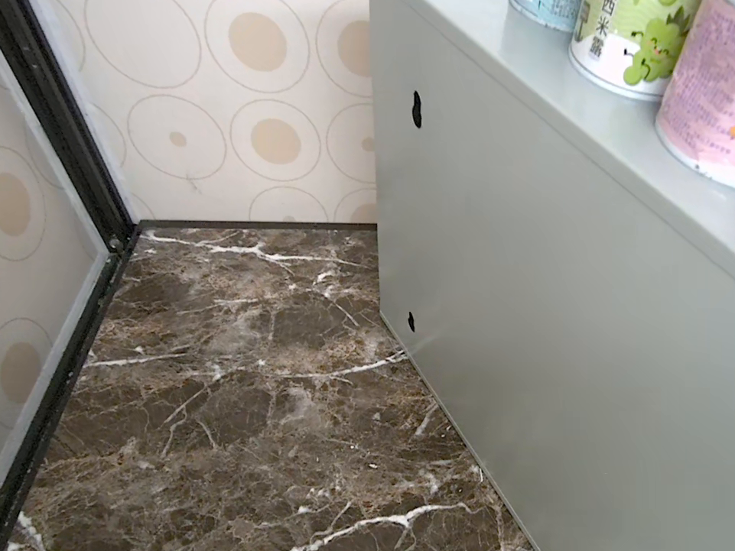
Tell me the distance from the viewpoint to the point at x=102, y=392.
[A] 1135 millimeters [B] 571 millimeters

B

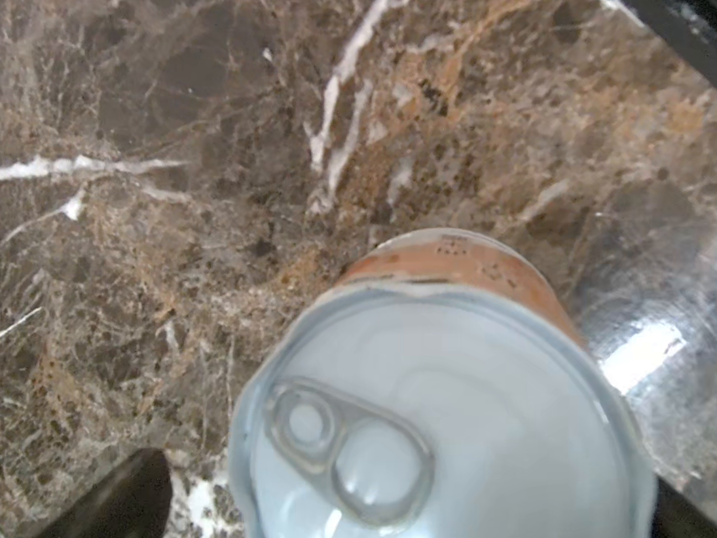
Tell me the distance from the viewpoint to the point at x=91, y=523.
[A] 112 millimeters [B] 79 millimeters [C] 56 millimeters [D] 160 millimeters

B

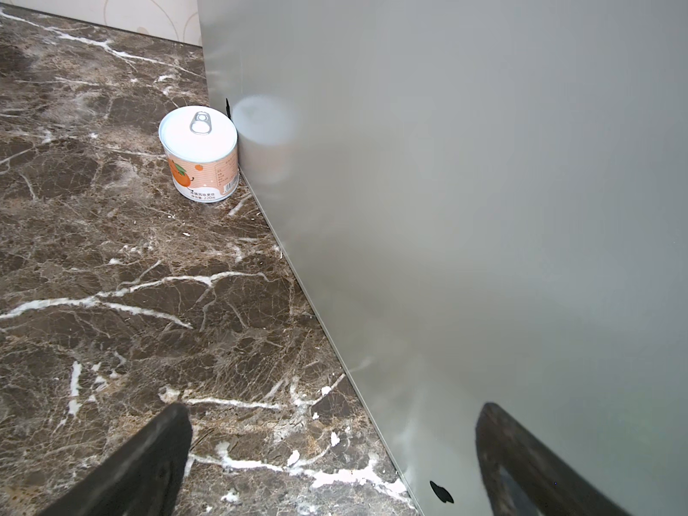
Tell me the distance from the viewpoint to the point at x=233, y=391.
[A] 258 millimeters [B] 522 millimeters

A

